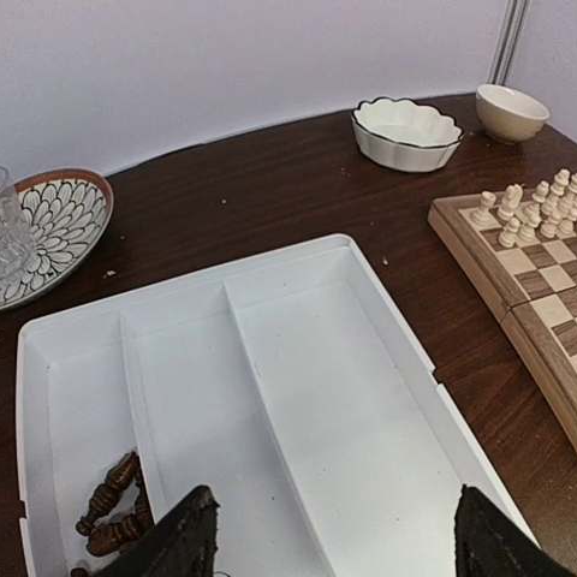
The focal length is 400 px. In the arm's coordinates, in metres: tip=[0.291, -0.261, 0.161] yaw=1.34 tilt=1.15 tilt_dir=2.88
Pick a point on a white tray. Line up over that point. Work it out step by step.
White tray: at (334, 397)
Going straight down, the gripper lands at: (317, 558)
Error right in the image ≈ 0.009 m
Error up in the image ≈ 0.108 m
Image right, in the arm's axes = (cos(yaw), sin(yaw)) = (cos(1.34), sin(1.34)) = (0.229, 0.973)
Image up, in the arm's axes = (-sin(yaw), cos(yaw)) = (-0.973, 0.229)
Move = error right × image right + error up × image up = 0.009 × (0.229, 0.973) + 0.108 × (-0.973, 0.229) = (-0.103, 0.033) m
New position = tip + move = (0.291, -0.261) + (-0.103, 0.033) = (0.188, -0.228) m
Distance to move = √((-0.103)² + 0.033²) = 0.108 m
Lined up before the move (within 0.02 m)? 0.108 ≥ 0.02, so no
